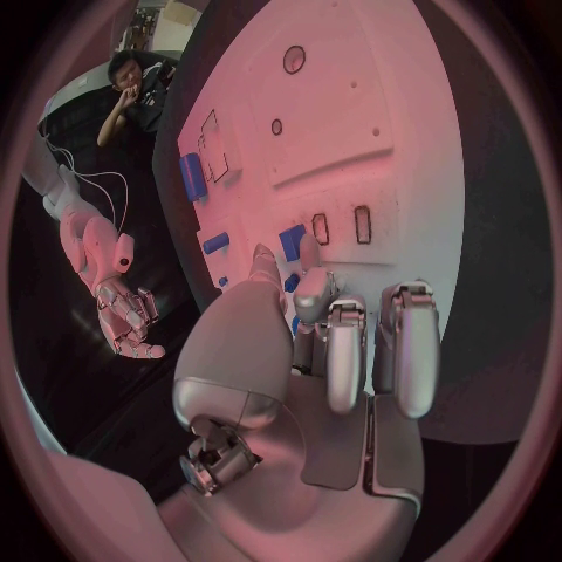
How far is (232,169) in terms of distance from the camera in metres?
0.161

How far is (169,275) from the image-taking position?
37.16 inches

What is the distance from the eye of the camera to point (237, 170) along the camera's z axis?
166mm

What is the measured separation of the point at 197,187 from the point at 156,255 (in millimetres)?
949

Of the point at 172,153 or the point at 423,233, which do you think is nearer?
the point at 423,233

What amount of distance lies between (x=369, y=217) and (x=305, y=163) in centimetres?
6.3

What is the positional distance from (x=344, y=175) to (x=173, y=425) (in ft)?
2.893

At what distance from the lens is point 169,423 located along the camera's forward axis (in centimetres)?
50.0

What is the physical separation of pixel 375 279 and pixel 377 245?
2.8cm

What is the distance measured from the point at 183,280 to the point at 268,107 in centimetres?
116.4

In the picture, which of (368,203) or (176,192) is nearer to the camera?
(368,203)

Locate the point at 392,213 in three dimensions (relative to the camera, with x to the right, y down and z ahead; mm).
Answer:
(78, -39, 94)

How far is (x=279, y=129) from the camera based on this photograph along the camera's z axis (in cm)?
11.8

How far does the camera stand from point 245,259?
8.64 inches

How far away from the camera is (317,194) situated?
0.123 meters

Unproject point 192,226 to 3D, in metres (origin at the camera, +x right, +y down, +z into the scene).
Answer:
(-0.215, -0.103, 0.329)

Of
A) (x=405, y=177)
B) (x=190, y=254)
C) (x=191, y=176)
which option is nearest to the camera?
(x=405, y=177)

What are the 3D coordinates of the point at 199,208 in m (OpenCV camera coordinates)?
(-0.162, -0.112, 0.268)

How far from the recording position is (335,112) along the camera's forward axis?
0.087m

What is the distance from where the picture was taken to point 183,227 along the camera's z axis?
375mm

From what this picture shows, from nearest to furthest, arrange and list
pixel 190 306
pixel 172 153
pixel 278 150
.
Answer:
pixel 278 150, pixel 172 153, pixel 190 306

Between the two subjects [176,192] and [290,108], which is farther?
[176,192]

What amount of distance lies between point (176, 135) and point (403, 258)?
43.1 cm
